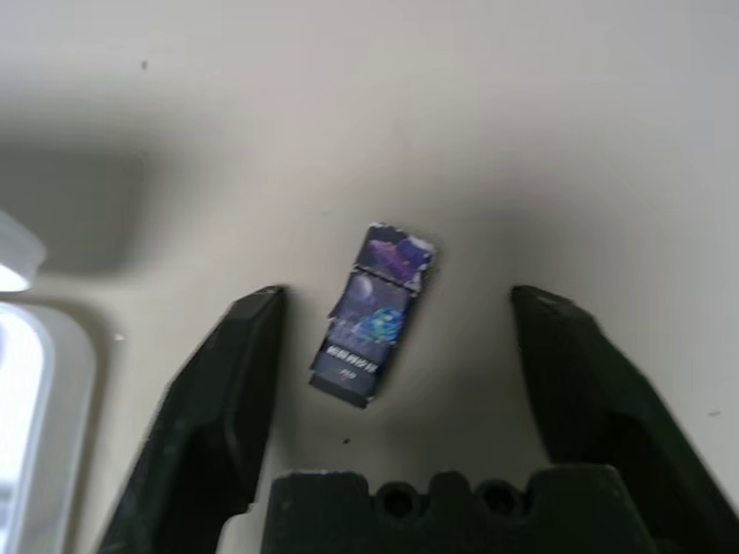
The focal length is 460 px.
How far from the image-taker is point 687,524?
0.064 meters

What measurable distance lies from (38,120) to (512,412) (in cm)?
15.7

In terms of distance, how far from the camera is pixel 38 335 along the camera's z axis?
0.375ft

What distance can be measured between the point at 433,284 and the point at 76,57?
0.127m

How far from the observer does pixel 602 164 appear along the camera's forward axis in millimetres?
128

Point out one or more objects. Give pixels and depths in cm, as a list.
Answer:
- small purplish block (375, 315): 10.6 cm

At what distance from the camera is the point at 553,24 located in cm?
13.6

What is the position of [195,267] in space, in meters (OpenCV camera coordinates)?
(-0.045, -0.003, 0.123)

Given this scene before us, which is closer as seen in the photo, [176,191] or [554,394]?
[554,394]

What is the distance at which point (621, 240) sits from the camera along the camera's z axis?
0.409 feet

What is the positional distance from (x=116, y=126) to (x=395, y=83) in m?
0.083

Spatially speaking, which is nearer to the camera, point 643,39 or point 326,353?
point 326,353

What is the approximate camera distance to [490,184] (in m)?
0.127

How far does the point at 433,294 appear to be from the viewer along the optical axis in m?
0.122

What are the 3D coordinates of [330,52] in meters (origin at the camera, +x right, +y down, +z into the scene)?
(-0.009, -0.067, 0.135)

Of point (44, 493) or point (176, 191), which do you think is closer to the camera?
point (44, 493)

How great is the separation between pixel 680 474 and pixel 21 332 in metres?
0.143

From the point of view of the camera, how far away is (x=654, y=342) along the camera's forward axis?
12.0 cm
